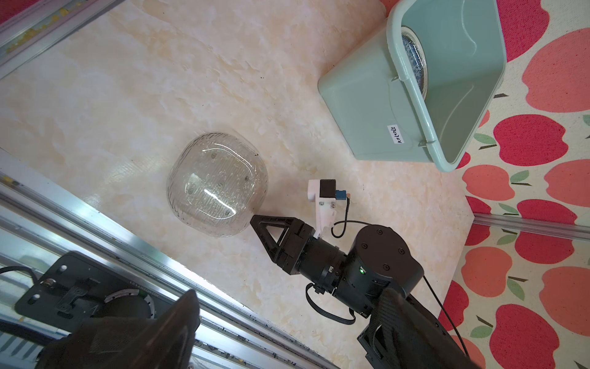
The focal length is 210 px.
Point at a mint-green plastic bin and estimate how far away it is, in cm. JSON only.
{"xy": [360, 106], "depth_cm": 38.0}
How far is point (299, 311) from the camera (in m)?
0.429
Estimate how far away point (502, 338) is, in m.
0.647
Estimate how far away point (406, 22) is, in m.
0.519
